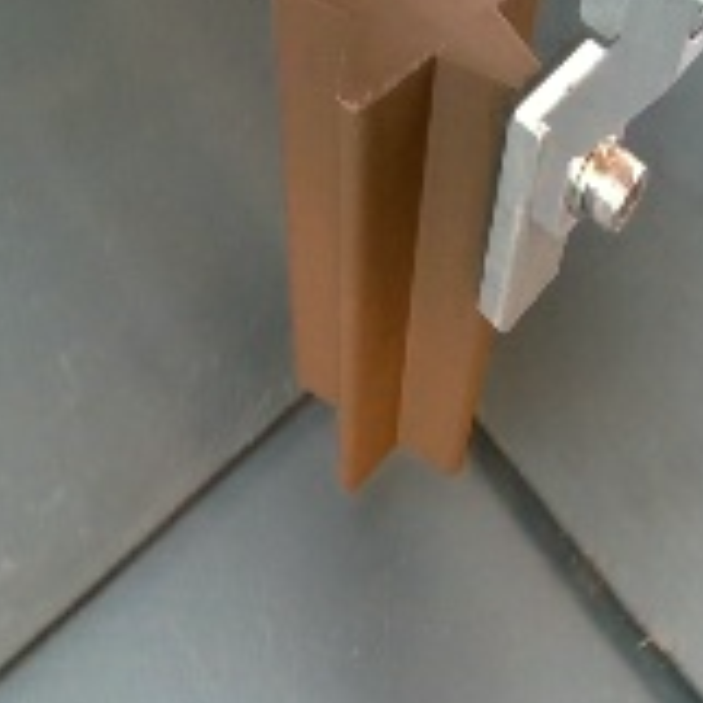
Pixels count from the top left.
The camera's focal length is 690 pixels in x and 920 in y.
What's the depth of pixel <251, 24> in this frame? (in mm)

Maybe 219mm.

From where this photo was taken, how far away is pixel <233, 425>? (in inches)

9.0in or so.

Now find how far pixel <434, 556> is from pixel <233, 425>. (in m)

They're about 0.074m apart.

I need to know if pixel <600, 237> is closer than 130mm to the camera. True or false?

False.

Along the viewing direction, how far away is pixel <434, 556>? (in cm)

22.6cm or so.

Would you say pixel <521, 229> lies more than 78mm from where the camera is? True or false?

True.

